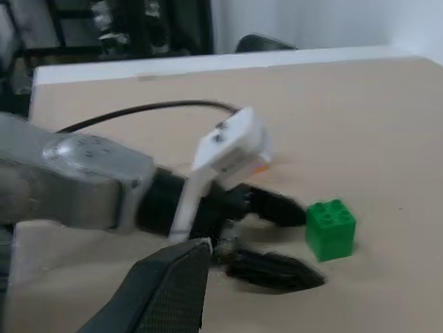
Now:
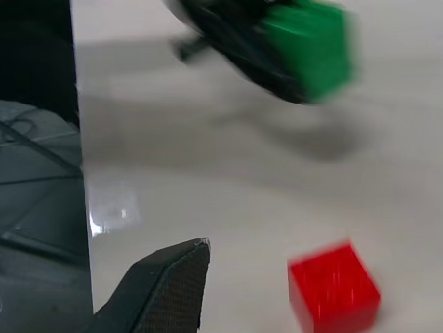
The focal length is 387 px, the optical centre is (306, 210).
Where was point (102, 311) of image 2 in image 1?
on the gripper
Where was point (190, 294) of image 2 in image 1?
on the gripper
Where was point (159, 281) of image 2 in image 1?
on the gripper
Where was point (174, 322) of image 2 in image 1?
on the gripper
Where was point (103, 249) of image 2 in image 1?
out of view
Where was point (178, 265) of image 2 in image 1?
on the gripper
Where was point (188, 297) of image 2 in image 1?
on the gripper
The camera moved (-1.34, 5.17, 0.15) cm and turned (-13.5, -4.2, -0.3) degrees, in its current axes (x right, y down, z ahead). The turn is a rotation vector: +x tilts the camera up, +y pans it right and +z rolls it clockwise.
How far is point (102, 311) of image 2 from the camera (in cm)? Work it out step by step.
Same point in image 1: it moves with the camera, so can't triangulate
Depth by eye: about 6.3 cm
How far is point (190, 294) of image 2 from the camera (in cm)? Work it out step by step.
Same point in image 1: it moves with the camera, so can't triangulate
Depth by eye: about 8.6 cm
